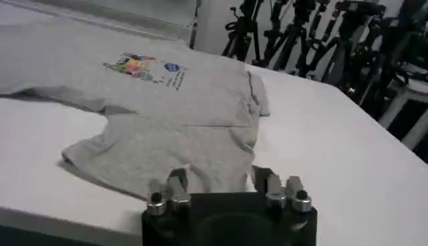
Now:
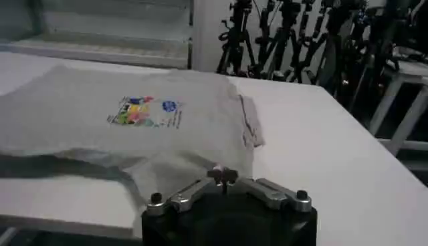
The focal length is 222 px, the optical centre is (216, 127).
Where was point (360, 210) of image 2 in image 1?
[404, 231]
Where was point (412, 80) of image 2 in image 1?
[418, 98]
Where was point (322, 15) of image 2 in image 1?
[335, 18]
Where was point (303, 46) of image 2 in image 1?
[311, 48]
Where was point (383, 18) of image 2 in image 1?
[397, 29]
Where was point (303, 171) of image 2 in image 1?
[327, 173]
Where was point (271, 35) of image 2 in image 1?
[281, 30]
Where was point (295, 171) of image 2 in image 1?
[317, 172]
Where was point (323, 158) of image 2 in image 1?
[348, 160]
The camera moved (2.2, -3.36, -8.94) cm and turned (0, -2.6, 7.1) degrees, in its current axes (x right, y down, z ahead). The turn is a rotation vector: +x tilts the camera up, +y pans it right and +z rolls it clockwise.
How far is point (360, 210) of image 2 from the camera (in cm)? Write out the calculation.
In image 1: (404, 231)
Lens distortion: small
With the camera's turn undone = (404, 231) rotated by (0, 2.6, -7.1) degrees = (434, 210)
Shift in x = 434 - 360 = 74 px
Pixels from centre = 434 - 216 = 218 px
Depth = (focal length · move right - pixels from centre · move ahead) / shift = (222 · 2.2 - 218 · (-8.94)) / 74 = (488.4 - (-1948.92)) / 74 = 2437.32 / 74 = 32.9 cm
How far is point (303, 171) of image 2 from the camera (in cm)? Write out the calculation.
In image 1: (327, 173)
Lens distortion: small
With the camera's turn undone = (327, 173) rotated by (0, 2.6, -7.1) degrees = (345, 159)
Shift in x = 345 - 303 = 42 px
Pixels from centre = 345 - 216 = 129 px
Depth = (focal length · move right - pixels from centre · move ahead) / shift = (222 · 2.2 - 129 · (-8.94)) / 42 = (488.4 - (-1153.26)) / 42 = 1641.66 / 42 = 39.1 cm
